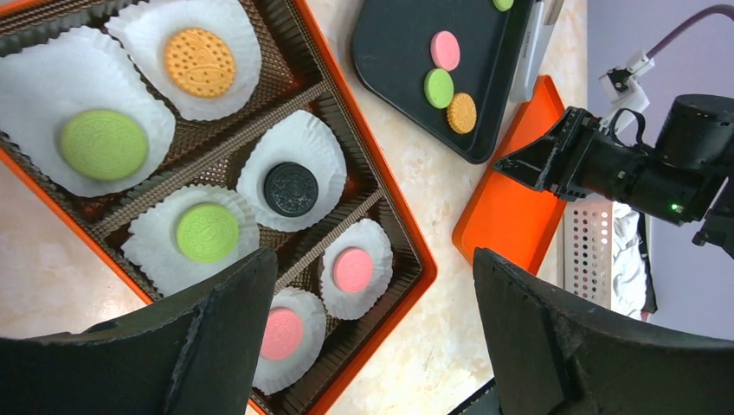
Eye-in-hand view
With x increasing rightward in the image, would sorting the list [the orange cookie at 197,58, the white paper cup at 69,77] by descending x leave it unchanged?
Yes.
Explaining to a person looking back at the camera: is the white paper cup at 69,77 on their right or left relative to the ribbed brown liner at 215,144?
Right.
